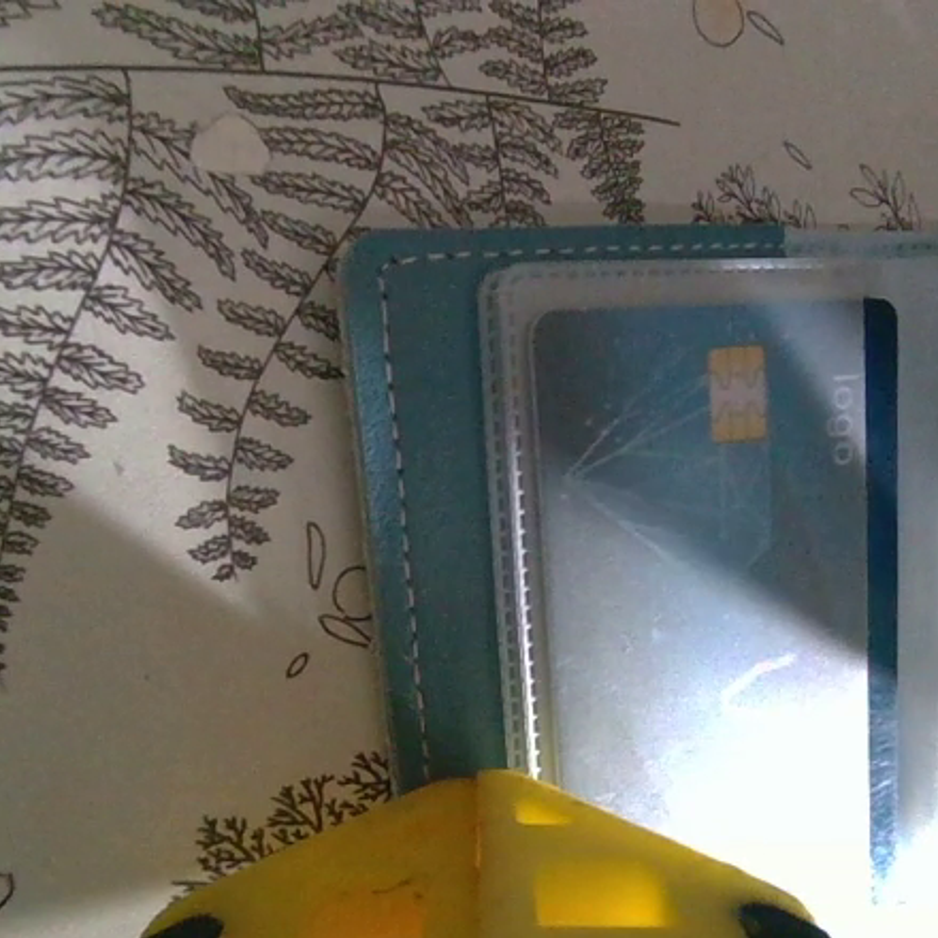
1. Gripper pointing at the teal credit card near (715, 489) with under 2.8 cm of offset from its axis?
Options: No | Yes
No
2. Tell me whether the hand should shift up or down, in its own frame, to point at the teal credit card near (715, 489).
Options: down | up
up
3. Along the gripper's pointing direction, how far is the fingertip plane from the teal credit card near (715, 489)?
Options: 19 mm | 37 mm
19 mm
